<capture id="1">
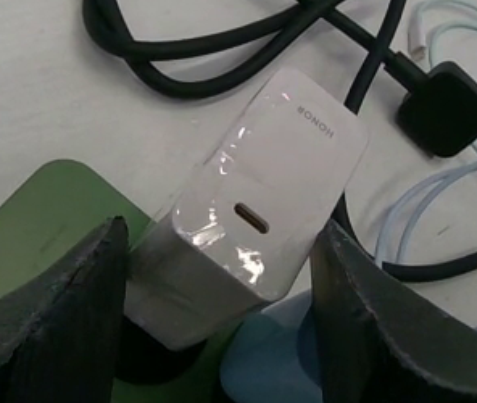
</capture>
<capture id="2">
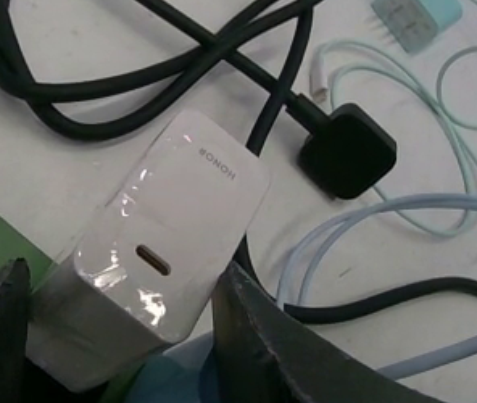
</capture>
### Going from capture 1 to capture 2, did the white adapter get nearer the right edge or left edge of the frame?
left edge

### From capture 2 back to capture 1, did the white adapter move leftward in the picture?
no

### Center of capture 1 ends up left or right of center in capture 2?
left

